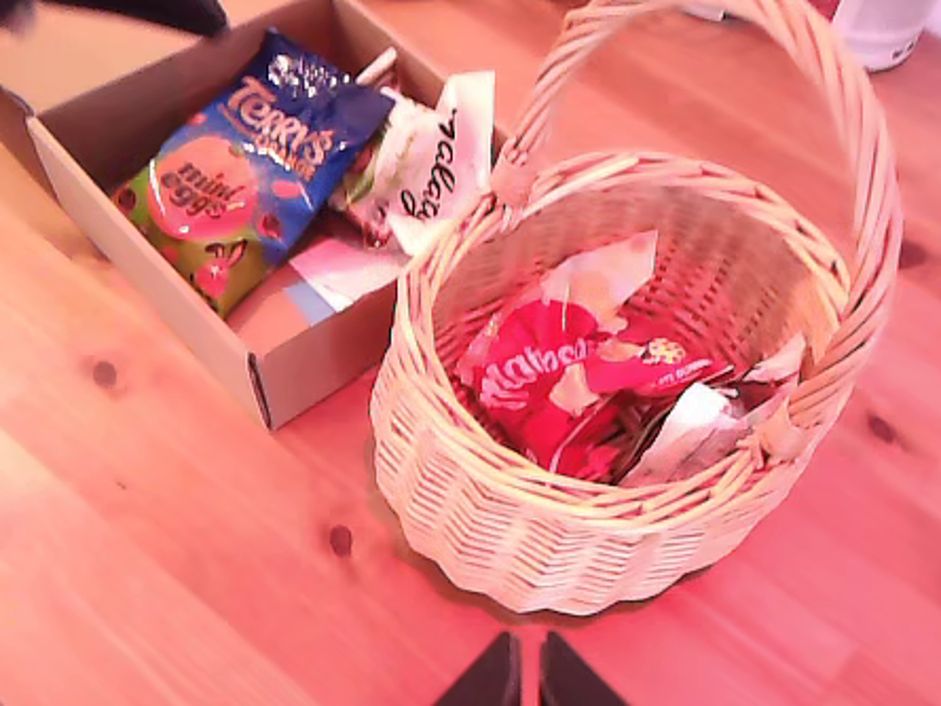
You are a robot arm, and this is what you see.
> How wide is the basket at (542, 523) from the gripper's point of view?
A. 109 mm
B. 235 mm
B.
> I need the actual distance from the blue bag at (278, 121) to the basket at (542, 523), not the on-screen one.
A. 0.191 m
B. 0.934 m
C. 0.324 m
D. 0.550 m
C.
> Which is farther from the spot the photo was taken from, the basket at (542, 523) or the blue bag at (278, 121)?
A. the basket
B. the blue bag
B.
